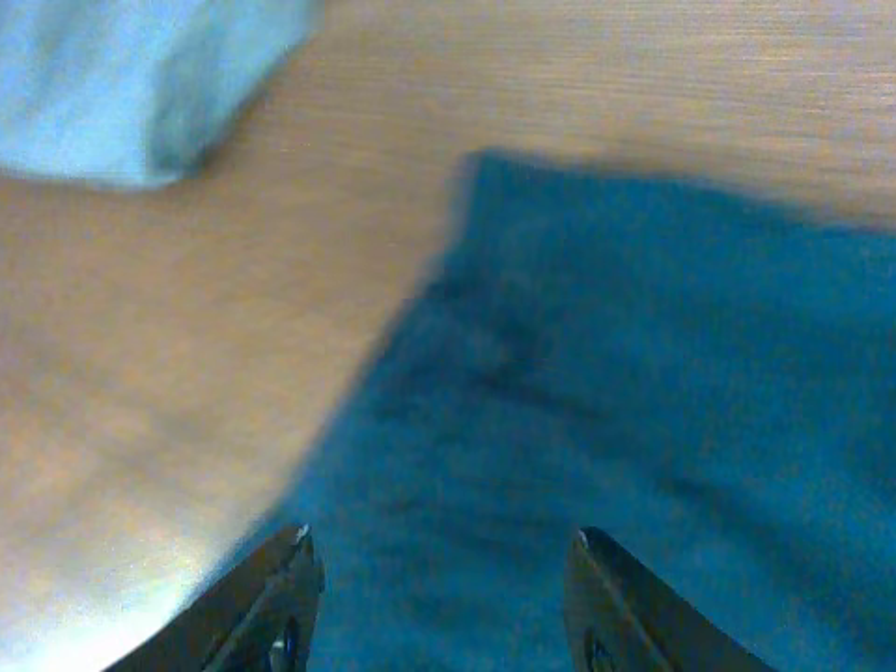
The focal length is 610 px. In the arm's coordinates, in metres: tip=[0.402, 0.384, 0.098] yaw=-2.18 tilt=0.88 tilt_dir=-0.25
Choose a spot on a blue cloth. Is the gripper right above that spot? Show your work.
Blue cloth: at (743, 374)
Going straight down, the gripper lands at: (576, 564)
Offset right in the picture ≈ 0.054 m
Offset up in the picture ≈ 0.051 m
Picture right, in the arm's axes = (cos(yaw), sin(yaw)) = (cos(-2.18), sin(-2.18)) = (-0.572, -0.820)
Picture up, in the arm's axes = (-sin(yaw), cos(yaw)) = (0.820, -0.572)
Move = offset right × picture right + offset up × picture up = 0.054 × (-0.572, -0.820) + 0.051 × (0.820, -0.572) = (0.011, -0.073) m
New position = tip + move = (0.402, 0.384) + (0.011, -0.073) = (0.413, 0.311) m
Distance to move = √(0.011² + (-0.073)²) = 0.074 m
Lined up (within 0.02 m)? 0.074 ≥ 0.02, so no
